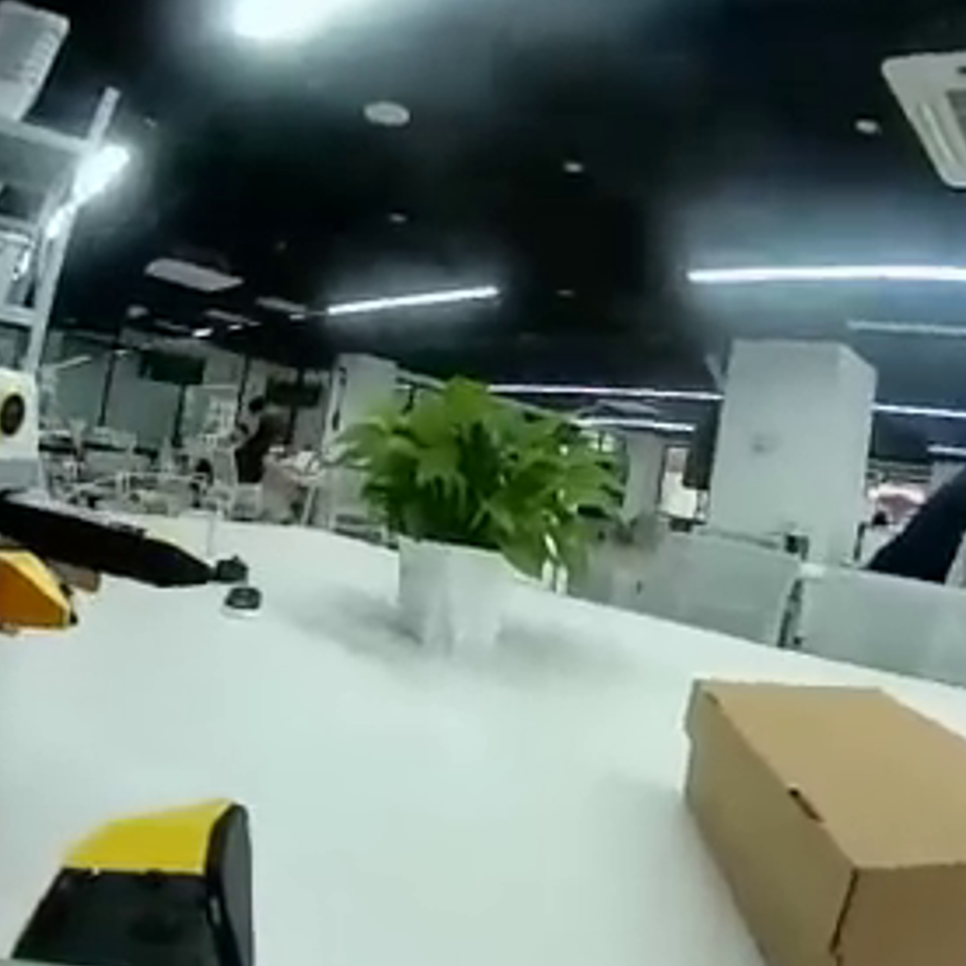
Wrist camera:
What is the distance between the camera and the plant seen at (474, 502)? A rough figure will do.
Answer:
83 centimeters.
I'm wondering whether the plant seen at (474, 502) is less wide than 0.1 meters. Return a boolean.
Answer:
False
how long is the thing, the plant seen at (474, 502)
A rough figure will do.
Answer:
35 centimeters.
